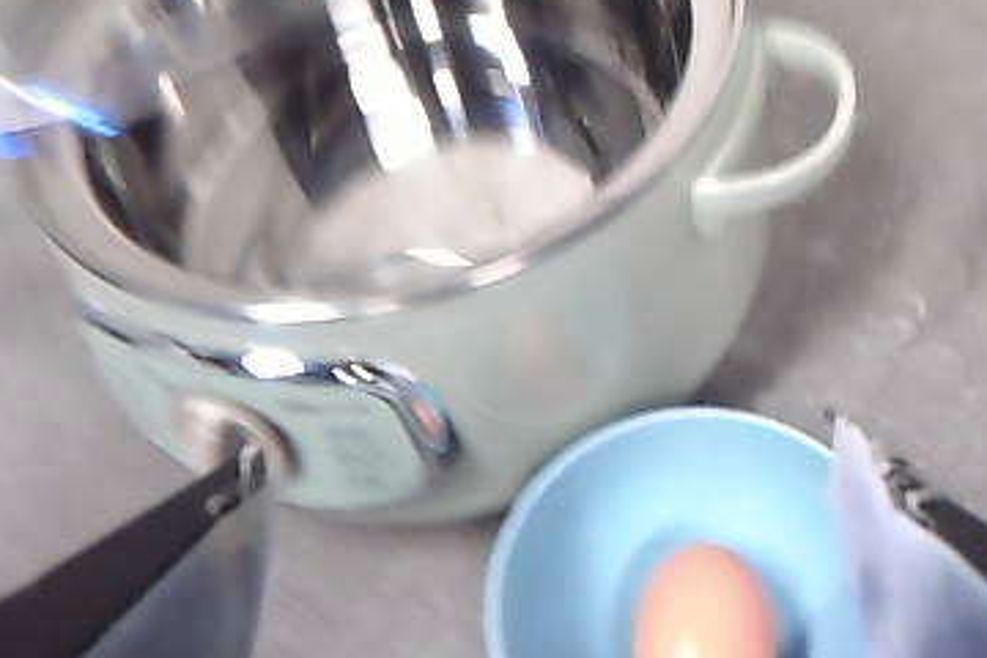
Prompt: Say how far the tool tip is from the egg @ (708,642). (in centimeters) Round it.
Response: 24

